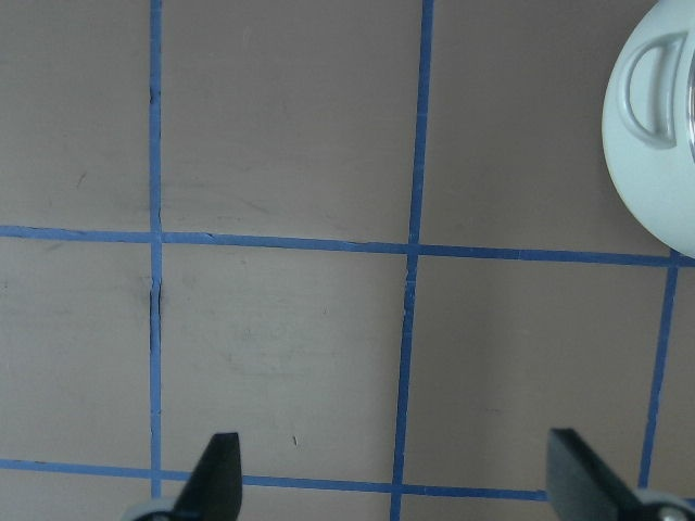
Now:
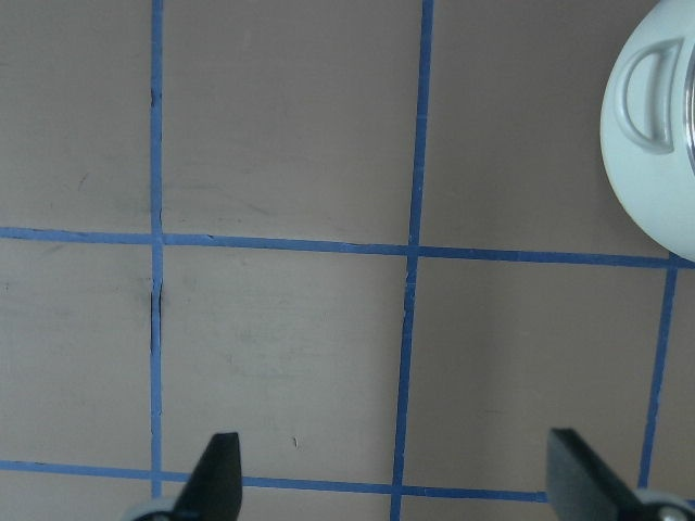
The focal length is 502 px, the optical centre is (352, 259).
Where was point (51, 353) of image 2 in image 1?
[50, 352]
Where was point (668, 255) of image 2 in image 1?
[669, 253]
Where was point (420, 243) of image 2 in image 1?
[420, 242]
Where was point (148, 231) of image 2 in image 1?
[147, 230]
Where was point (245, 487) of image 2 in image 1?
[246, 486]
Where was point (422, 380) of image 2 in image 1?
[423, 379]
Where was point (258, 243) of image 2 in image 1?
[258, 242]
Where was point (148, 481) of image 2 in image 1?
[147, 480]
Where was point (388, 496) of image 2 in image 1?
[388, 495]
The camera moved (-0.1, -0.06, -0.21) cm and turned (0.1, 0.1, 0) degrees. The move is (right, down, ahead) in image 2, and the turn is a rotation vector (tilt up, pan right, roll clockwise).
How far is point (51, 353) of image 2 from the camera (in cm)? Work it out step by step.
In image 1: (50, 352)
Lens distortion: small
Without the rotation = (50, 352) rotated by (-0.1, -0.1, 0) degrees = (49, 353)
Shift in x = 49 - 51 = -2 px, too small to triangulate
Depth by eye ≈ 48.9 cm
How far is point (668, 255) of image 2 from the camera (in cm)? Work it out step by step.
In image 1: (669, 253)
Lens distortion: small
Without the rotation = (669, 253) rotated by (-0.1, -0.1, 0) degrees = (668, 254)
Shift in y = 254 - 255 = -1 px, too small to triangulate
Depth by eye ≈ 46.3 cm
